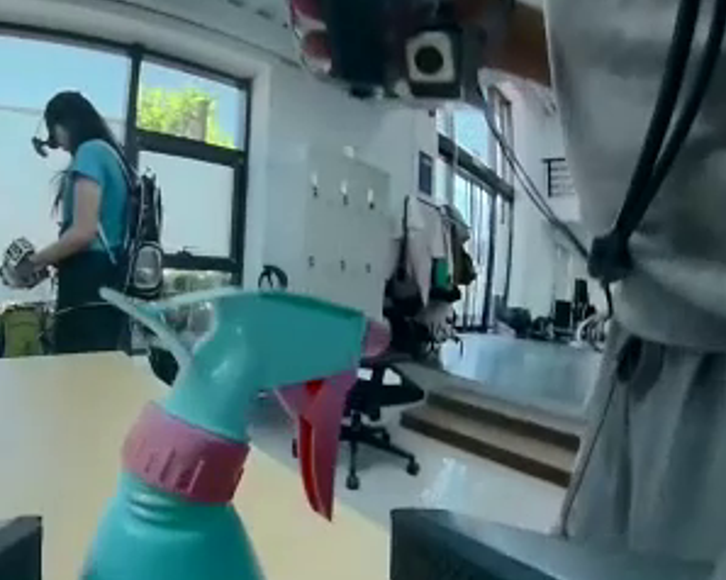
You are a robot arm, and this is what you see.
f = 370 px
### How much farther off is the surface at (x=405, y=213) than the surface at (x=254, y=137), in meters?
0.93 m

### Of the surface at (x=478, y=174) and the surface at (x=183, y=240), which has the smaller depth?
the surface at (x=183, y=240)

### What's the camera depth reading for the surface at (x=47, y=237), in meters?
1.74 m

### How far is the surface at (x=181, y=135) from where the picture was taken, in meters?
2.42 m

